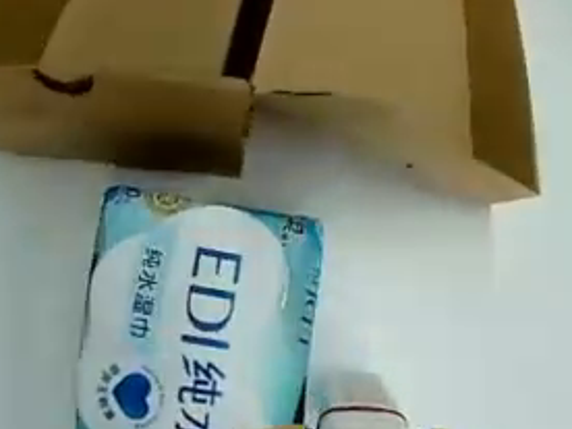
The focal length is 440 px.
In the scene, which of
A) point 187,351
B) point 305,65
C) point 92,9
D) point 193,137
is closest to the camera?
point 187,351

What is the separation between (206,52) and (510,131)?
0.189 meters

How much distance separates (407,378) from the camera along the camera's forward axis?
0.216 m

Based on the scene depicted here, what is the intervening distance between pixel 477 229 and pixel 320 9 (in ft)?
0.513

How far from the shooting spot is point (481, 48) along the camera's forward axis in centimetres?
25.8

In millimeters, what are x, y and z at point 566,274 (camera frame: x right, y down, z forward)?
(182, 39, 242)

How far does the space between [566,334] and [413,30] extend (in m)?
0.215

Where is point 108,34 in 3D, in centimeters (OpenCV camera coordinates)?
(-11.9, -11.5, 25.2)

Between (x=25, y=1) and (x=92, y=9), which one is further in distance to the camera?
(x=92, y=9)

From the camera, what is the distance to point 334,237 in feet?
0.765

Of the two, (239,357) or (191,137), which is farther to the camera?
(191,137)

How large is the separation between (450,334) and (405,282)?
0.040 metres

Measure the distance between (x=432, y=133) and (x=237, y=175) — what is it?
0.365ft

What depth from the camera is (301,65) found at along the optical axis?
16.7cm

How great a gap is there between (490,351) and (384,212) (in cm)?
10.2

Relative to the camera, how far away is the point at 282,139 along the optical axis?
0.806ft

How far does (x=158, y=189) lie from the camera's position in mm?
230

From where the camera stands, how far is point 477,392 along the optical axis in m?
0.216

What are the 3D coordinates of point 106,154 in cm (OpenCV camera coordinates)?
(-9.6, -3.2, 21.8)

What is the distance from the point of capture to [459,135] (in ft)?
0.798

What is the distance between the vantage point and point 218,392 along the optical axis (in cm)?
14.3

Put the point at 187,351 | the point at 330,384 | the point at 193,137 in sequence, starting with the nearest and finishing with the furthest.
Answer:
the point at 187,351
the point at 193,137
the point at 330,384

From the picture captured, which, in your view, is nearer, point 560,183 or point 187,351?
point 187,351
